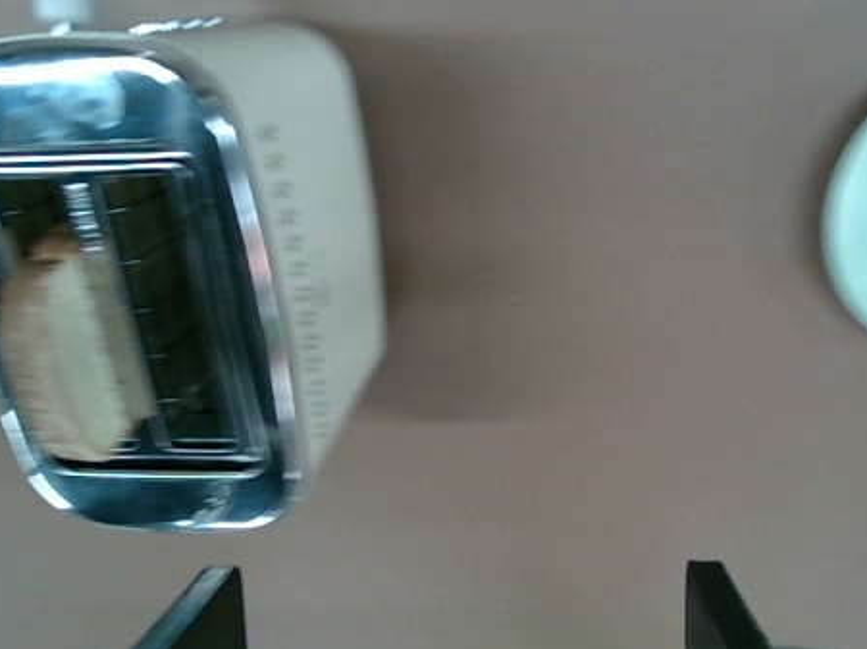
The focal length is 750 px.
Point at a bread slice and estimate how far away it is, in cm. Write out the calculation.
Location: (68, 337)
Endpoints: (37, 243), (103, 460)
Span in pixels = √((103 − 37)² + (460 − 243)²) = 227 px
Real span ≈ 10.3 cm
Depth = focal length × real span ÷ span in pixels = 750 × 10.3 ÷ 227 = 34.0 cm
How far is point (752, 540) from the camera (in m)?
0.58
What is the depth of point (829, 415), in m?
0.53
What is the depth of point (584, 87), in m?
0.46
